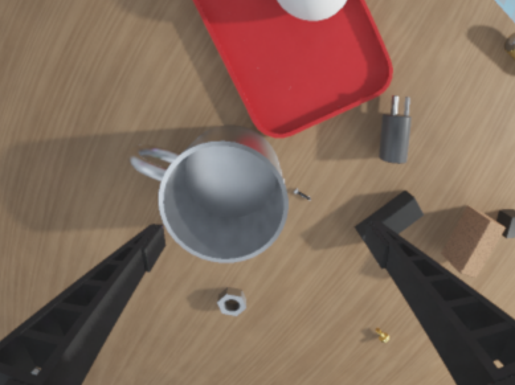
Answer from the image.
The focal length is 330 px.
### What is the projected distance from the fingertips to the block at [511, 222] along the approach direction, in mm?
122mm

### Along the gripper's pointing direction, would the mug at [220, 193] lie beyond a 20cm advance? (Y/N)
N

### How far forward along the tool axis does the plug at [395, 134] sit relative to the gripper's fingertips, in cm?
11.4cm

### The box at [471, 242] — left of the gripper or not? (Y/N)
N

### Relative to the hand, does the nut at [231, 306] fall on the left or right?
Left

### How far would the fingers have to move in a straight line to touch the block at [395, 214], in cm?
17.2cm

